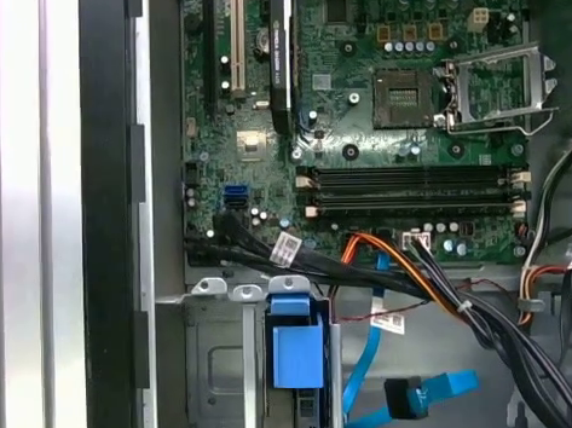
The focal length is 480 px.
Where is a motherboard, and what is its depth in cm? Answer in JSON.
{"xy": [346, 113], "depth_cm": 34.3}
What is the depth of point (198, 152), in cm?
34.5
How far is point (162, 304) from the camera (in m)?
0.205
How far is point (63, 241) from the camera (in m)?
0.370
